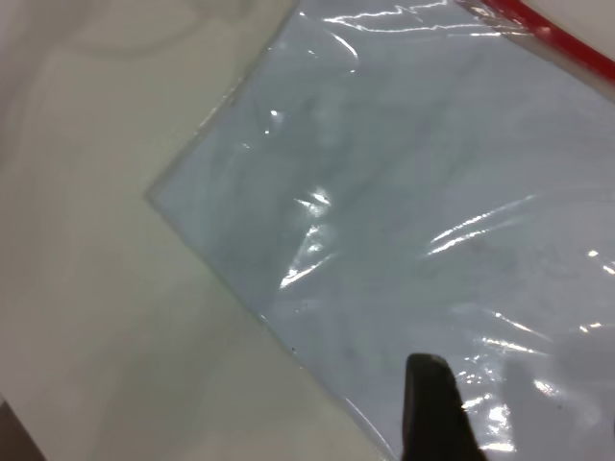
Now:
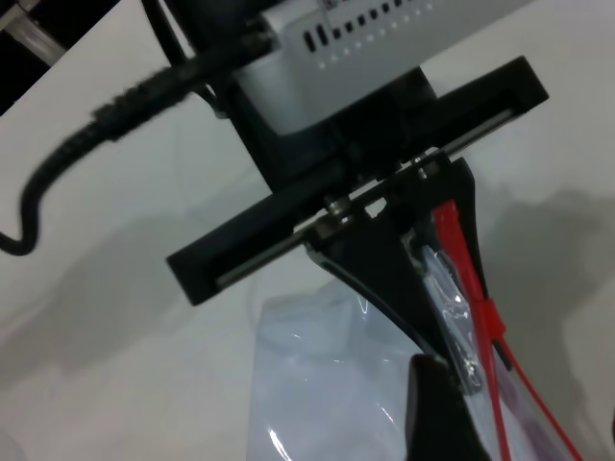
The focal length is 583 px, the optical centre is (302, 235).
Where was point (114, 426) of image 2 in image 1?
[95, 314]
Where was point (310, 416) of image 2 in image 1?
[288, 244]
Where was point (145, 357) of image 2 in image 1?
[106, 246]
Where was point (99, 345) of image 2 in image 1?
[50, 250]
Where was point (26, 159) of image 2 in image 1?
out of view
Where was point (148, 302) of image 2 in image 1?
[91, 196]
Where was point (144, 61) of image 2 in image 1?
out of view
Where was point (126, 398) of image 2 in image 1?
[98, 286]
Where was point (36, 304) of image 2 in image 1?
out of view
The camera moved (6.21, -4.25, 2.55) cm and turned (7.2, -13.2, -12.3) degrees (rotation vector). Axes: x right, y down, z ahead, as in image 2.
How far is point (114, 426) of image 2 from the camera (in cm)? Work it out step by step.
Match in image 1: (95, 314)
Lens distortion: small
With the camera's turn undone = (95, 314) rotated by (-7.2, 13.2, 12.3) degrees = (215, 353)
Disparity in x = 215 − 114 = 101 px
Pixels from centre = 215 − 302 = -87 px
Depth = (focal length × move right − pixels from centre × move ahead) ÷ disparity = (583 × 6.21 − (-87) × 2.55) ÷ 101 = (3620.43 − (-221.85)) ÷ 101 = 3842.28 ÷ 101 = 38.0 cm
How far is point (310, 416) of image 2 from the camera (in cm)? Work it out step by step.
Match in image 1: (288, 244)
Lens distortion: small
With the camera's turn undone = (288, 244) rotated by (-7.2, 13.2, 12.3) degrees = (414, 330)
Disparity in x = 414 − 310 = 104 px
Pixels from centre = 414 − 302 = 112 px
Depth = (focal length × move right − pixels from centre × move ahead) ÷ disparity = (583 × 6.21 − 112 × 2.55) ÷ 104 = (3620.43 − 285.6) ÷ 104 = 3334.83 ÷ 104 = 32.1 cm
